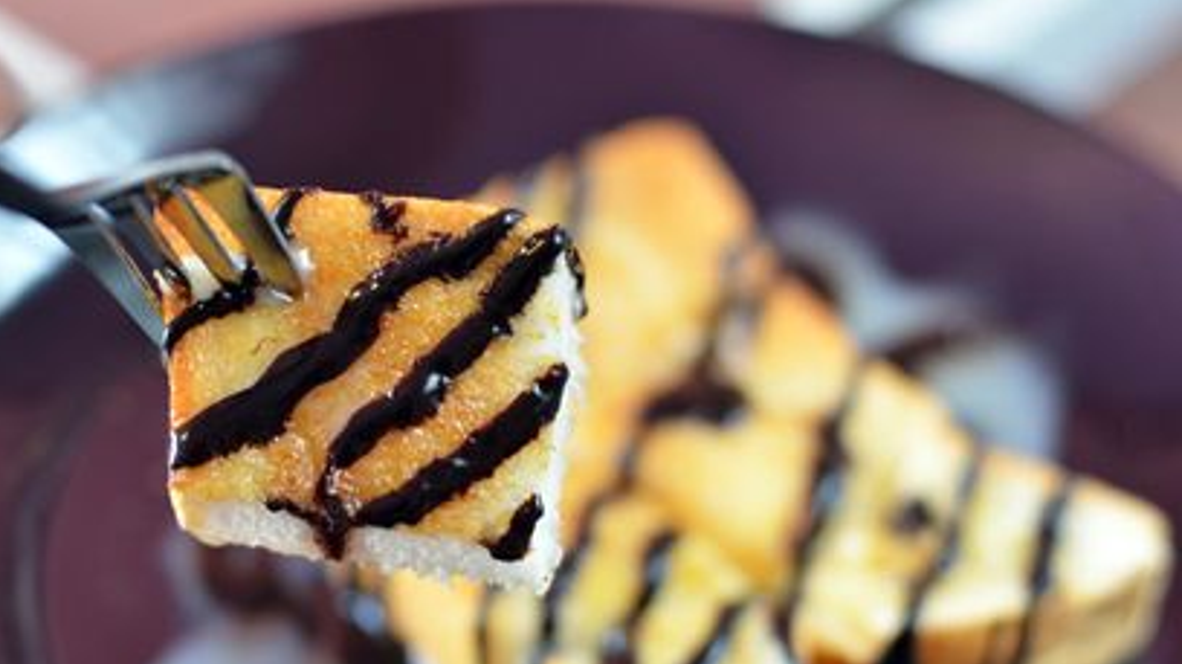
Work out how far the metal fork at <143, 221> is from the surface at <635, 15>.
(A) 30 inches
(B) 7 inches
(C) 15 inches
(B)
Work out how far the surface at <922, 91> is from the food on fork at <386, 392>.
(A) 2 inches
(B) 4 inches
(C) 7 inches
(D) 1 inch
(C)
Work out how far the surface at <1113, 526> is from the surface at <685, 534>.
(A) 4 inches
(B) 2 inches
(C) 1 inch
(B)
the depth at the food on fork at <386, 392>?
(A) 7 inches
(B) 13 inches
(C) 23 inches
(B)
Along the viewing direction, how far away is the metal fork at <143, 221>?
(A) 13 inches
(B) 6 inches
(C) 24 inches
(A)
